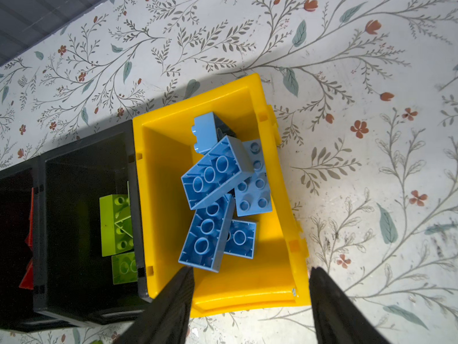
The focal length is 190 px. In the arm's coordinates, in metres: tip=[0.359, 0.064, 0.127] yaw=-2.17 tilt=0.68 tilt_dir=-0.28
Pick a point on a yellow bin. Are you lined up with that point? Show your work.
Yellow bin: at (162, 179)
Where the gripper would land if it went straight down: (281, 240)
Gap right in the picture ≈ -0.102 m
Gap up in the picture ≈ 0.056 m
Picture right, in the arm's axes = (cos(yaw), sin(yaw)) = (cos(-2.17), sin(-2.17)) = (-0.564, -0.826)
Picture up, in the arm's axes = (-sin(yaw), cos(yaw)) = (0.826, -0.564)
Move = gap right * picture right + gap up * picture up = -0.102 * (-0.564, -0.826) + 0.056 * (0.826, -0.564) = (0.104, 0.053) m
Goal = tip + move = (0.359, 0.064) + (0.104, 0.053) = (0.463, 0.117) m
Distance to move = sqrt(0.104^2 + 0.053^2) = 0.117 m
Lined up (within 0.02 m)? 0.117 >= 0.02, so no
